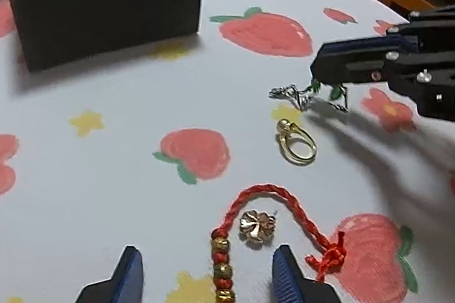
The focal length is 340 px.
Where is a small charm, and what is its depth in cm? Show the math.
Position in the image: (256, 226)
Edge pixels: (239, 225), (274, 231)
Apparent span = √((274 - 239)² + (231 - 225)²) = 36 px
Real span ≈ 1.5 cm
Depth = focal length × real span / apparent span = 340 × 1.5 / 36 = 14.2 cm
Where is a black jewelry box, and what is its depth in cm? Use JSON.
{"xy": [72, 11], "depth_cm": 17.8}
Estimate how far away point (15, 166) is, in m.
0.150
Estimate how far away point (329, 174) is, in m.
0.167
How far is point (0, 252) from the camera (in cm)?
12.2
